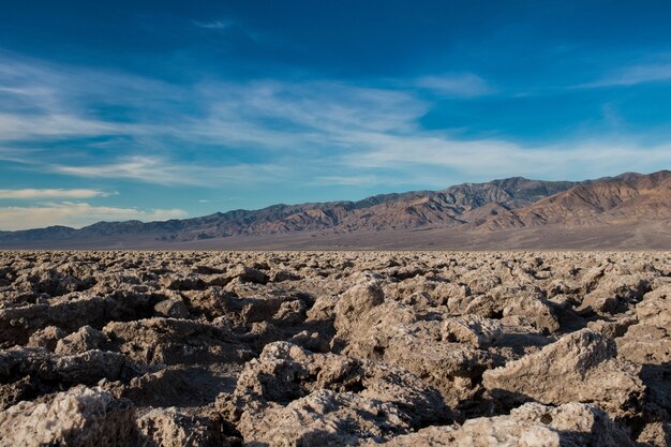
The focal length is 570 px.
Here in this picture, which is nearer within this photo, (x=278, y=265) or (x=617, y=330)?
(x=617, y=330)

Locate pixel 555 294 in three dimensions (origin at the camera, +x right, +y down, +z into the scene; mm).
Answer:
(4592, 1475, 11820)

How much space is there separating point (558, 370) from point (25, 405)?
4.03 m

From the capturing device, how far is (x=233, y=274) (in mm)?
13500

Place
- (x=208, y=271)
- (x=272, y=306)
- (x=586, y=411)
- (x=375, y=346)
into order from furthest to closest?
1. (x=208, y=271)
2. (x=272, y=306)
3. (x=375, y=346)
4. (x=586, y=411)

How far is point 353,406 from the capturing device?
384 cm

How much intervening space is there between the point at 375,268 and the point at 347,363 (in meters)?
13.0

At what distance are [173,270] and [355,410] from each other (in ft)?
48.7

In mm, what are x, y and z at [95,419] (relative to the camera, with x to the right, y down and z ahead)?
(-1197, 980, 2834)

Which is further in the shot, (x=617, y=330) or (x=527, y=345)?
(x=617, y=330)

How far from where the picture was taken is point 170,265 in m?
21.0

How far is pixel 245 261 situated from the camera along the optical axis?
23469mm

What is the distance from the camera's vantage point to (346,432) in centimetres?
351

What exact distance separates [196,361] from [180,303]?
2901mm

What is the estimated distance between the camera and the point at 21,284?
478 inches

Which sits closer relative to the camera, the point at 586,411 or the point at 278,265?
the point at 586,411

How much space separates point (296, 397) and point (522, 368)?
6.47 ft

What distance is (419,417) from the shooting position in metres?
4.11

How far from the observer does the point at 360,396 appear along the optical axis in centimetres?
423

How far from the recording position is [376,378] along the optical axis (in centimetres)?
464

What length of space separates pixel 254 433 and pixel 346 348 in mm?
2955

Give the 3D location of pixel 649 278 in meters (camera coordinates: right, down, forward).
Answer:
(6.97, 1.22, 12.61)

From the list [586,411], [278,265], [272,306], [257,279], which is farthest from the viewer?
[278,265]
